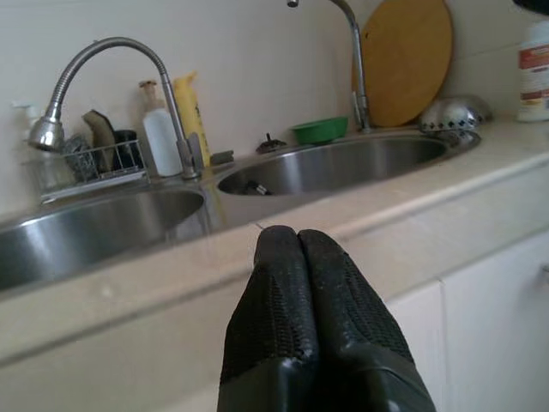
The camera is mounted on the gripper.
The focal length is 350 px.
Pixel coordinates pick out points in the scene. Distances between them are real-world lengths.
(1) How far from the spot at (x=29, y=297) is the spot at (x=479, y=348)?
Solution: It's about 16.5 inches.
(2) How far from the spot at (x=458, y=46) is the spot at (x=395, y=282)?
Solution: It's about 22.9 inches.
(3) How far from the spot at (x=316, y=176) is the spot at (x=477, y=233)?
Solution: It's about 18.4 inches.
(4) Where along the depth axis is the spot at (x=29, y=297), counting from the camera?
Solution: The spot at (x=29, y=297) sits about 10.0 inches away.
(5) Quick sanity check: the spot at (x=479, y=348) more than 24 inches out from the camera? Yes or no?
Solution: no
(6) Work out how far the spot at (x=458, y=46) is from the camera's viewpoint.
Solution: About 26.2 inches from the camera.
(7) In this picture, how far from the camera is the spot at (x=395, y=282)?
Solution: It's roughly 11.6 inches from the lens.
